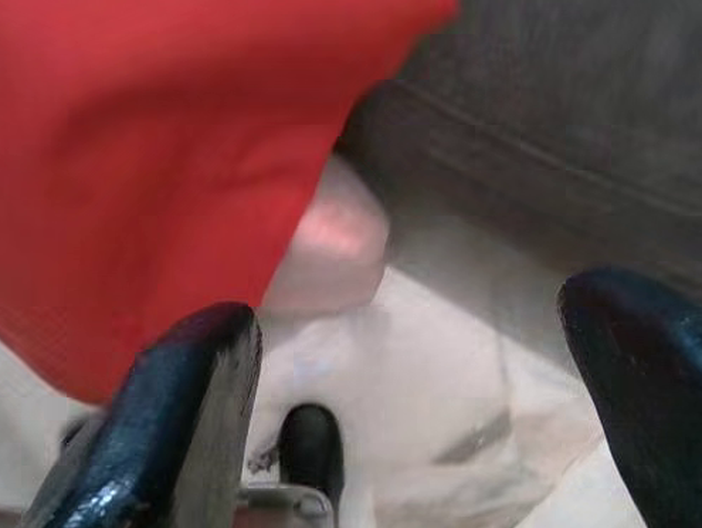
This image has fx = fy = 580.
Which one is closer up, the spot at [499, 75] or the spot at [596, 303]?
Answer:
spot at [596, 303]
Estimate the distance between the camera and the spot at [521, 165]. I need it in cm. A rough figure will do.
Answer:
27
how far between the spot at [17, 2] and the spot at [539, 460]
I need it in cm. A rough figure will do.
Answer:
61
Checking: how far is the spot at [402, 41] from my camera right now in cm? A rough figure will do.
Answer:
22
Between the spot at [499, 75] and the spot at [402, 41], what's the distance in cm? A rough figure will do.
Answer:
4
